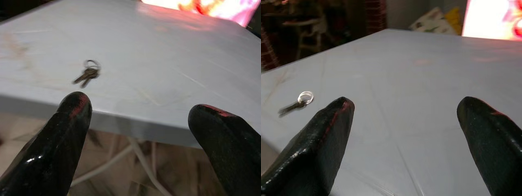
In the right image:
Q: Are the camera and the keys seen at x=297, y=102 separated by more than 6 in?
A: Yes
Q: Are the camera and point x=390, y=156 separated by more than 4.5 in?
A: Yes
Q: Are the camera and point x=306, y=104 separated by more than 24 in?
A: No
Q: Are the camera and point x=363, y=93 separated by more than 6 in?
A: Yes
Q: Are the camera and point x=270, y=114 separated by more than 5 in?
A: Yes
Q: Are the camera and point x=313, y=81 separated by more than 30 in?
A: No
